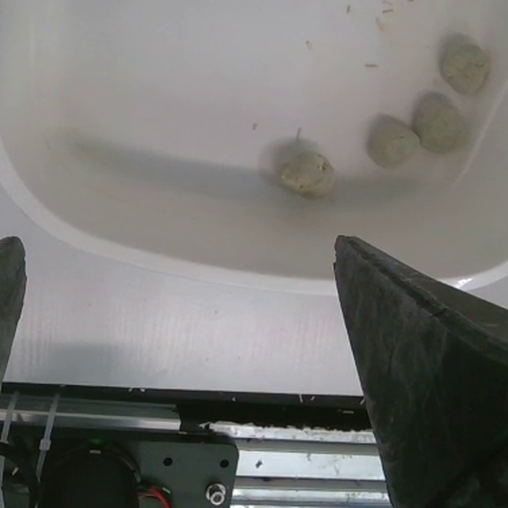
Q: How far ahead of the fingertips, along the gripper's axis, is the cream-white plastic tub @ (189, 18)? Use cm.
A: 21.0 centimetres.
